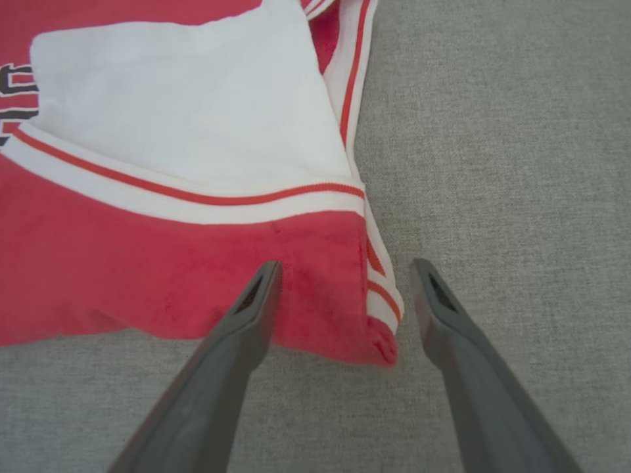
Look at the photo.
- Is the garment at pixel (100,263) farther from the camera than the spot at (210,58)?
(a) Yes
(b) No
- (b) No
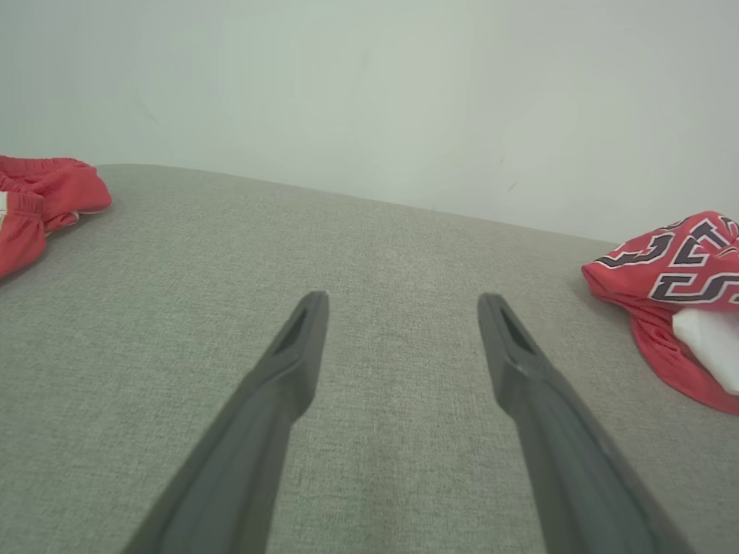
- Is the spot at (705,356) farther from the camera than the spot at (243,215)?
(a) Yes
(b) No
- (b) No
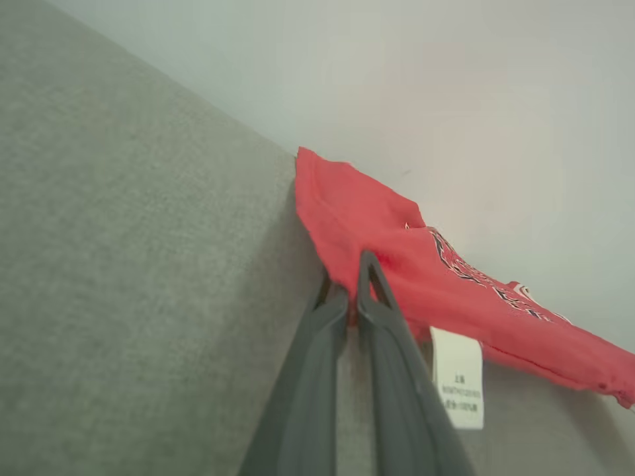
- Is the spot at (176,108) farther from the camera than the spot at (125,164)?
(a) No
(b) Yes
- (b) Yes
